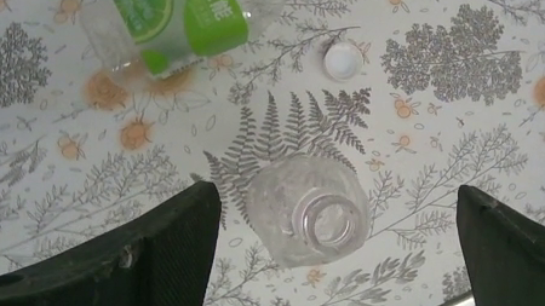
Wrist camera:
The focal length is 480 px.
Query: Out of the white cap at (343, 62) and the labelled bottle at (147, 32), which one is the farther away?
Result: white cap
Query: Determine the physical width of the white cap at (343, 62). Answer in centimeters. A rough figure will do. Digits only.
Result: 3
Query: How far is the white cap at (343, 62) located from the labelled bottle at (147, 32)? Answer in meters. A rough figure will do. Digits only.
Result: 0.15
